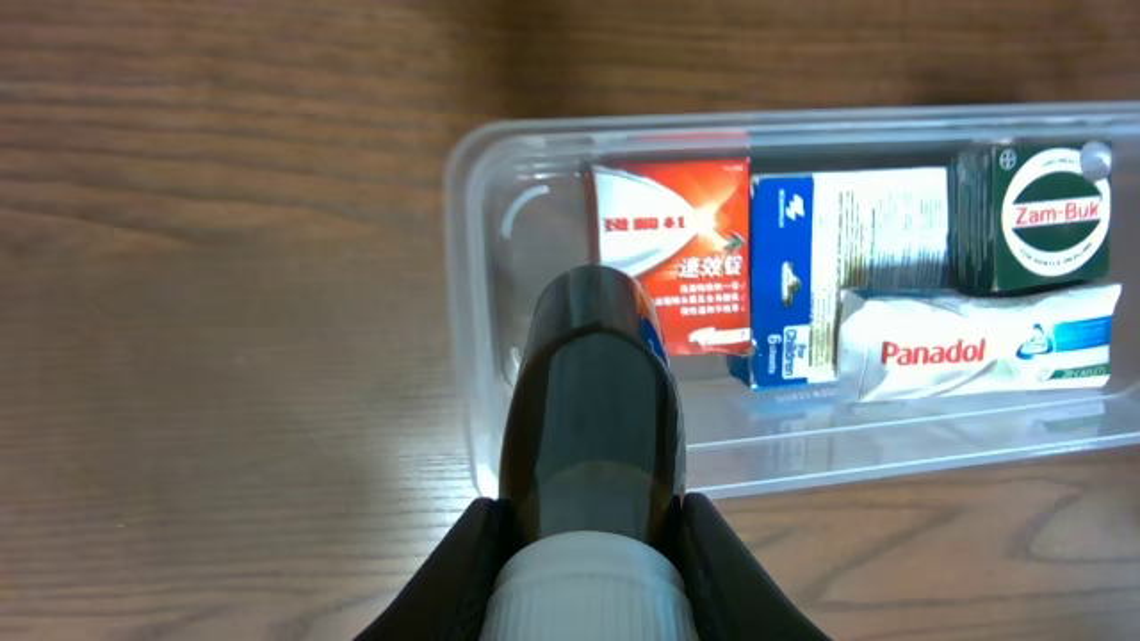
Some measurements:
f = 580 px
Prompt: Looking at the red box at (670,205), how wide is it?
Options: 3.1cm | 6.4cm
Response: 6.4cm

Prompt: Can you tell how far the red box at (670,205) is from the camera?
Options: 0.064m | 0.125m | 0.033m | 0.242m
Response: 0.242m

